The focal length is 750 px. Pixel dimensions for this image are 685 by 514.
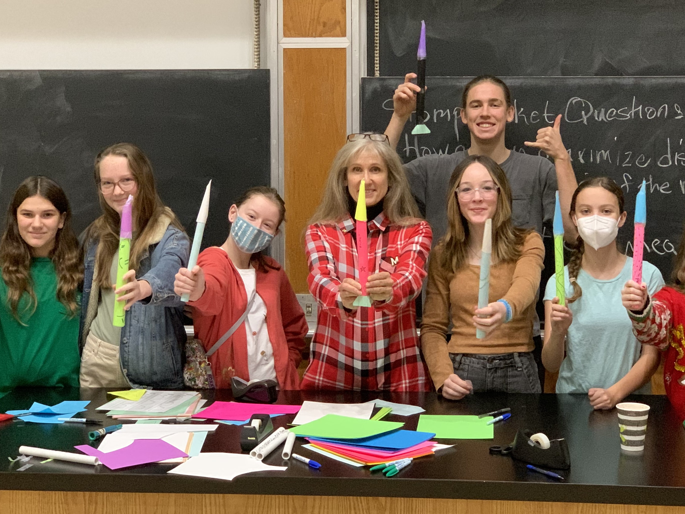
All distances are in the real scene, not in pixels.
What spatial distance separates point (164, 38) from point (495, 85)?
5.57ft

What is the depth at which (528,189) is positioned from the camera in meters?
3.07

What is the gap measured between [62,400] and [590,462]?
5.29 feet

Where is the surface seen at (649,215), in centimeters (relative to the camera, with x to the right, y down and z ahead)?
(140, -19, 339)

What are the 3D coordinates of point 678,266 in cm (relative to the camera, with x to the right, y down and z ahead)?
(117, 3, 259)

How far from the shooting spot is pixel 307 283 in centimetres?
317

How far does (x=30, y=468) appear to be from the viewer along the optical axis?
1.83 metres

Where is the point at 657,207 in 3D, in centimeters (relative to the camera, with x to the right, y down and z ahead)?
(144, -23, 338)

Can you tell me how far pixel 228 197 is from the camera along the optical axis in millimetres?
3523

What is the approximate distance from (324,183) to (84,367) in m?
1.39

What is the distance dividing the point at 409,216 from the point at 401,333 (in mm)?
422

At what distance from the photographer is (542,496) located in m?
1.68

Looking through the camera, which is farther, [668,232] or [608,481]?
[668,232]

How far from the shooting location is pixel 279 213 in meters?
2.69

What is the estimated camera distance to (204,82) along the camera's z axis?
3.52 m

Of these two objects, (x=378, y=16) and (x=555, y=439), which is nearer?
(x=555, y=439)

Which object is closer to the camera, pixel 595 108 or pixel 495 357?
pixel 495 357

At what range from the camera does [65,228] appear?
9.10ft

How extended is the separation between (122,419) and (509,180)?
5.85 ft

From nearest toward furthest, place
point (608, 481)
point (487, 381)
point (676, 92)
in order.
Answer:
point (608, 481) < point (487, 381) < point (676, 92)

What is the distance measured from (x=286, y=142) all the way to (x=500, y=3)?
1.20m

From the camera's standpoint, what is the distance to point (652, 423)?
210 cm

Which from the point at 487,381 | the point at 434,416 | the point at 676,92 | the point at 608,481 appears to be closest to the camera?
the point at 608,481
